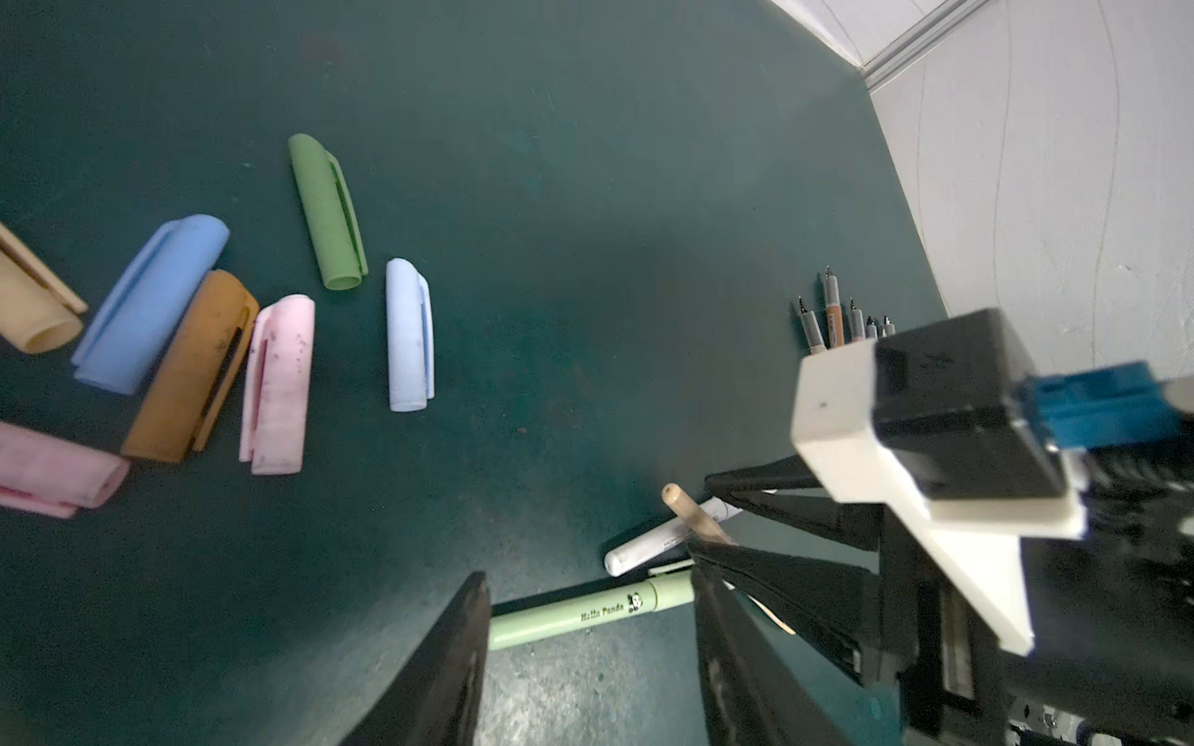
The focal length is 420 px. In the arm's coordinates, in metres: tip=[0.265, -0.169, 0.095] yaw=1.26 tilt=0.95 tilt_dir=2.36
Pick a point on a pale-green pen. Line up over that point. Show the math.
Pale-green pen: pixel (582, 614)
Going straight down, the gripper lands at: (461, 566)
Gap right in the picture ~ 0.050 m
Gap up in the picture ~ -0.019 m
Picture right, in the arm's axes = (cos(yaw), sin(yaw)) = (cos(1.26), sin(1.26)) = (0.306, 0.952)
Picture up, in the arm's axes = (-sin(yaw), cos(yaw)) = (-0.952, 0.306)
Move = gap right * picture right + gap up * picture up = 0.050 * (0.306, 0.952) + (-0.019) * (-0.952, 0.306) = (0.033, 0.042) m
Goal = tip + move = (0.265, -0.169) + (0.033, 0.042) = (0.298, -0.127) m
Length of the move = sqrt(0.033**2 + 0.042**2) = 0.053 m
Already lined up (within 0.02 m)? 0.053 >= 0.02, so no
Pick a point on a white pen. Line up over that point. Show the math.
White pen: pixel (652, 543)
Going straight down, the gripper lands at: (461, 566)
Gap right in the picture ~ 0.091 m
Gap up in the picture ~ 0.006 m
Picture right, in the arm's axes = (cos(yaw), sin(yaw)) = (cos(1.26), sin(1.26)) = (0.306, 0.952)
Picture up, in the arm's axes = (-sin(yaw), cos(yaw)) = (-0.952, 0.306)
Move = gap right * picture right + gap up * picture up = 0.091 * (0.306, 0.952) + 0.006 * (-0.952, 0.306) = (0.022, 0.088) m
Goal = tip + move = (0.265, -0.169) + (0.022, 0.088) = (0.287, -0.081) m
Length of the move = sqrt(0.022**2 + 0.088**2) = 0.091 m
Already lined up (within 0.02 m)? 0.091 >= 0.02, so no
